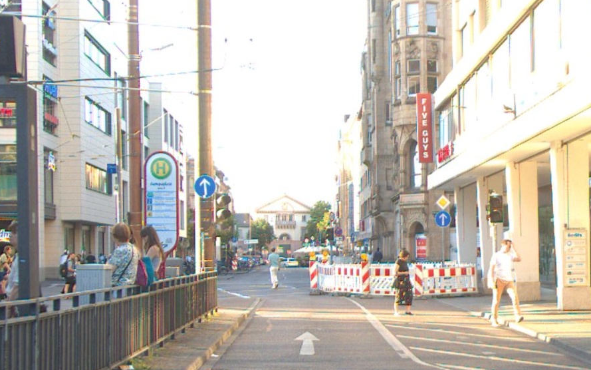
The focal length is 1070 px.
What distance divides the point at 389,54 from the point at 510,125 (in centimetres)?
5254

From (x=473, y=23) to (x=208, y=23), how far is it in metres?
15.1

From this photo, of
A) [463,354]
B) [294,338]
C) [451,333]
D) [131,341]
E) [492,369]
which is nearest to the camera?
[131,341]

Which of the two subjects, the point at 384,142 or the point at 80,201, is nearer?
the point at 80,201

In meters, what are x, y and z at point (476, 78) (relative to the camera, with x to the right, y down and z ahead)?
(6.11, -3.43, 36.10)

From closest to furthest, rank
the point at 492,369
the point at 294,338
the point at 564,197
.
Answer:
the point at 492,369 < the point at 294,338 < the point at 564,197

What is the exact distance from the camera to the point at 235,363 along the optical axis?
50.1 ft

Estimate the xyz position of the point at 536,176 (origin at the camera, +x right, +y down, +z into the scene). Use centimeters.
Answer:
(886, -34, 3900)

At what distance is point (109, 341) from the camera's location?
469 inches

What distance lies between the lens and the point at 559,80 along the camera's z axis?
22.5 metres

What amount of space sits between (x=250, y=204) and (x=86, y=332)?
1925 centimetres

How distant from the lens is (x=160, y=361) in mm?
14280

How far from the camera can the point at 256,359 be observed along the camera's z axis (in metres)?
15.9

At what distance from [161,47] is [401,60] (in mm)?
24486

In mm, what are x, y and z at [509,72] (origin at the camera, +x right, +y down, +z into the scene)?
(6042, -3046, 30062)

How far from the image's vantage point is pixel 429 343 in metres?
19.2

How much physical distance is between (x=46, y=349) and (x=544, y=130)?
673 inches

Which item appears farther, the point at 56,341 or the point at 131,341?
the point at 131,341

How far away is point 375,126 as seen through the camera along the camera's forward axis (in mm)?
79894

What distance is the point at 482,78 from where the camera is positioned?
34850 mm

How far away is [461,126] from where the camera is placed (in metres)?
39.1

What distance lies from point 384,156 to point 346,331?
58.5 metres

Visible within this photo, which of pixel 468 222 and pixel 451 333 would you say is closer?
pixel 451 333
